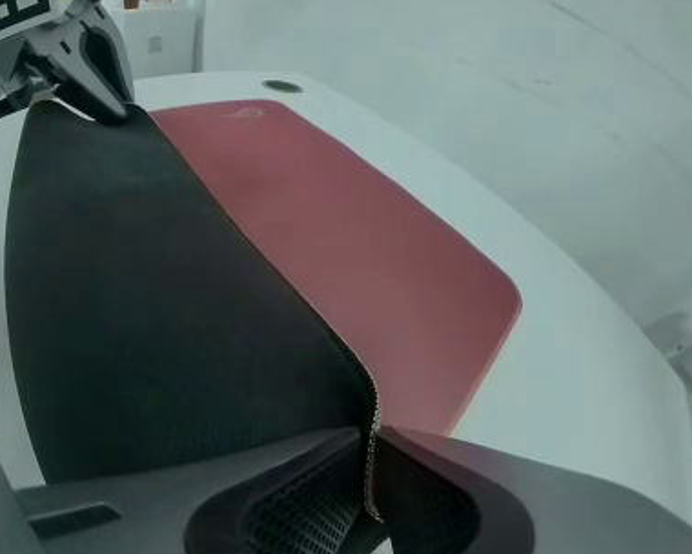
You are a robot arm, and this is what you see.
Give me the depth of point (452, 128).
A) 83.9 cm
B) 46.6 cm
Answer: B) 46.6 cm
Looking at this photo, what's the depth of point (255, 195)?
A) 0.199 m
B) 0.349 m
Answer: A) 0.199 m
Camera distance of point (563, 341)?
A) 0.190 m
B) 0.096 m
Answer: A) 0.190 m
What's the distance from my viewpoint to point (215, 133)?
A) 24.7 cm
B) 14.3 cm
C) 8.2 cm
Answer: A) 24.7 cm
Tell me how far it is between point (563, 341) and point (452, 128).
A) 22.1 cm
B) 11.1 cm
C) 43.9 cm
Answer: C) 43.9 cm
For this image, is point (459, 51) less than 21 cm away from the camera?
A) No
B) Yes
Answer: A) No
